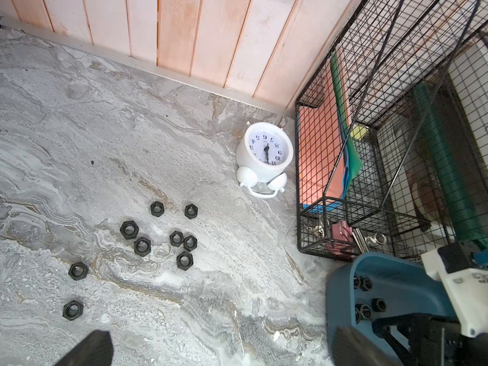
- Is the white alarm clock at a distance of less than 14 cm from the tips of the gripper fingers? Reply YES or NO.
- NO
